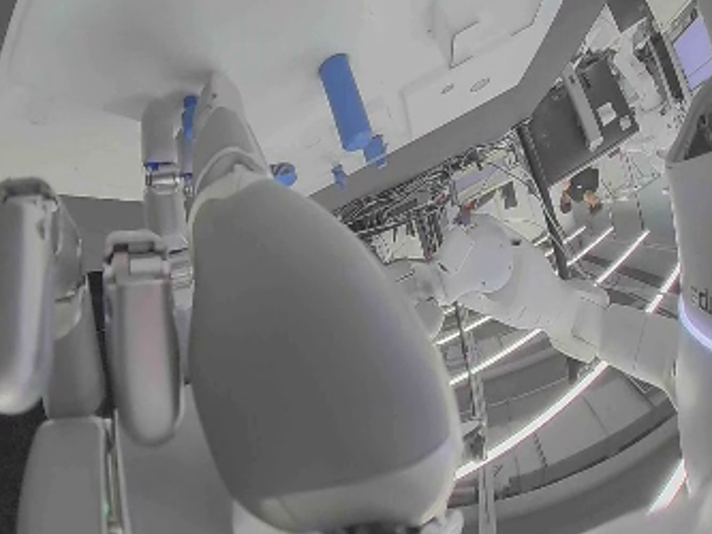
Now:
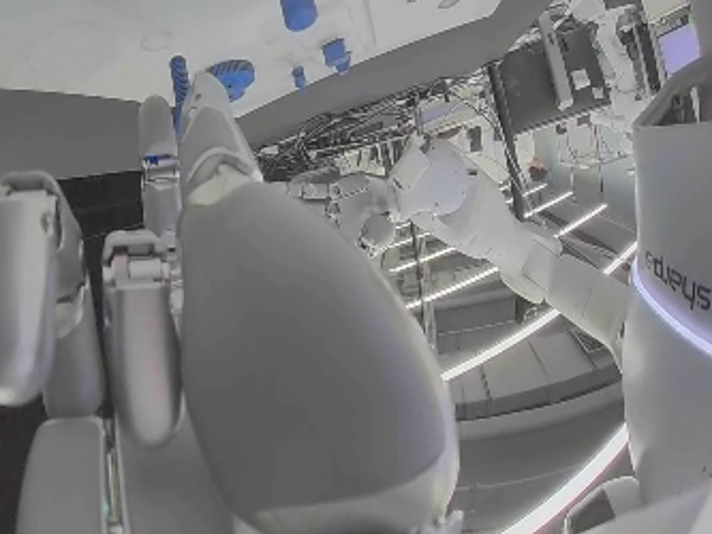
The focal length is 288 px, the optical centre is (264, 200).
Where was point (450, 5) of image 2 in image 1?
[480, 87]
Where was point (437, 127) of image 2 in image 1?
[471, 194]
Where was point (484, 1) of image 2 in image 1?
[511, 75]
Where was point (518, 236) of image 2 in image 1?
[565, 297]
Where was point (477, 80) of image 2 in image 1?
[508, 141]
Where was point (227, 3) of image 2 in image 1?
[277, 117]
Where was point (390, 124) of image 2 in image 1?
[424, 200]
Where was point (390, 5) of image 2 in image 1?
[426, 98]
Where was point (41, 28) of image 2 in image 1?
[98, 145]
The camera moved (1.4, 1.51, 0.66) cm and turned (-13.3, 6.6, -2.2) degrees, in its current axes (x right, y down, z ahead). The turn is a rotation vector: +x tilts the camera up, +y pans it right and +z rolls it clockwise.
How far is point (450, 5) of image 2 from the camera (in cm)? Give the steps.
In image 1: (480, 87)
Lens distortion: too large to triangulate
Depth ~ 22.9 cm
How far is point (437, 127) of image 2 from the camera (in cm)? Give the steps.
In image 1: (471, 194)
Lens distortion: too large to triangulate
Depth ~ 91.3 cm
